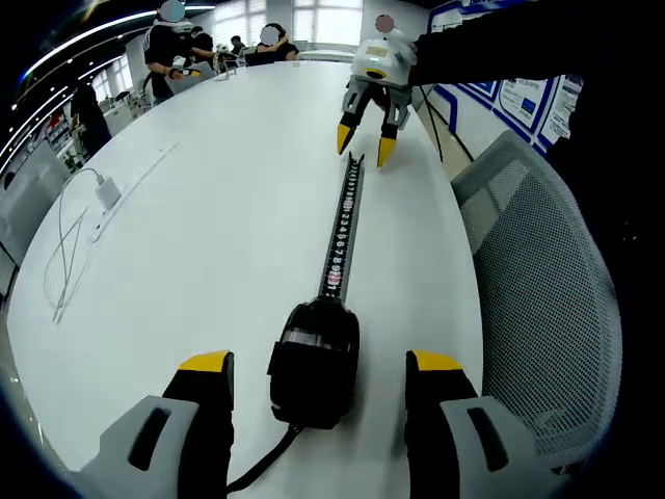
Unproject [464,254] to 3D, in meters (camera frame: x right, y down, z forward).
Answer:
(0.181, 0.002, 0.249)

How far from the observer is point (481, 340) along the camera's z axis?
7.36 inches

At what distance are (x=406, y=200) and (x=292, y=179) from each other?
6.64 inches

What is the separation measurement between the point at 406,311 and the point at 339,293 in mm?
72

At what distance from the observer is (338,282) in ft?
0.690

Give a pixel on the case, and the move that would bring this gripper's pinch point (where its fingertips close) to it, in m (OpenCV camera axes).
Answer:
(314,362), offset (-0.010, -0.007, -0.021)

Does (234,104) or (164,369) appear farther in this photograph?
(234,104)

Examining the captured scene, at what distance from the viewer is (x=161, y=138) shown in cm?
41.8

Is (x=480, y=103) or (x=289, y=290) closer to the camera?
(x=289, y=290)

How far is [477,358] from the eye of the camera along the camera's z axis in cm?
17.5

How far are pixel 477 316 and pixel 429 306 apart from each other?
0.067 meters

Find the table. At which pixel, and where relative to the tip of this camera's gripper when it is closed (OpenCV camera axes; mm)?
(239, 187), offset (-132, -154, 177)

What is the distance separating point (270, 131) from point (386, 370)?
1.504ft

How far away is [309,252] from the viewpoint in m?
0.237

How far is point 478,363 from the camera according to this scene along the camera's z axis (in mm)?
172

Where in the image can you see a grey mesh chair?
[540, 261]

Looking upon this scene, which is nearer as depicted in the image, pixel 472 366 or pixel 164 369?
pixel 164 369

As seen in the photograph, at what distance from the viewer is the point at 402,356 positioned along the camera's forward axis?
0.179m

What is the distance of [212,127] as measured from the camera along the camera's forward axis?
426 millimetres

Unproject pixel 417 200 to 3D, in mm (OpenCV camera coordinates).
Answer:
(132, -78, 298)
